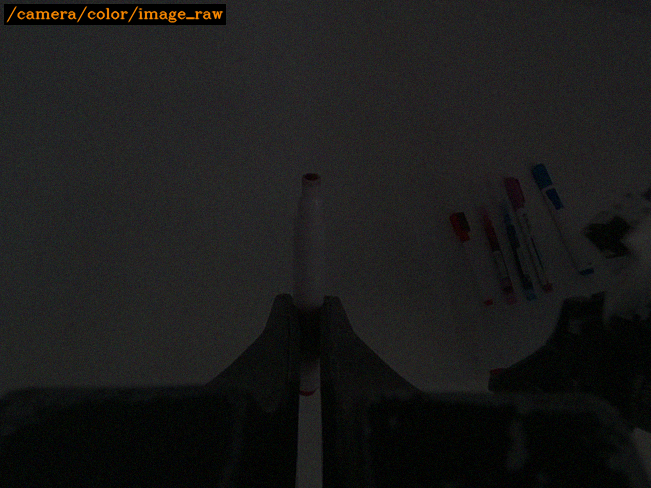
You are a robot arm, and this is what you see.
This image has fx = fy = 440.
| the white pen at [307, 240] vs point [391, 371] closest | Point [391, 371] |
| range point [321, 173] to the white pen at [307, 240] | 36.5 cm |
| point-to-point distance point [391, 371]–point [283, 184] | 38.4 cm |
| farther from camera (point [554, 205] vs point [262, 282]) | Point [554, 205] |
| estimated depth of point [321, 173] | 47.2 cm |
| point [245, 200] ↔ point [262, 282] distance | 8.7 cm |
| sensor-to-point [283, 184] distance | 45.5 cm |
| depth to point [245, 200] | 43.7 cm |
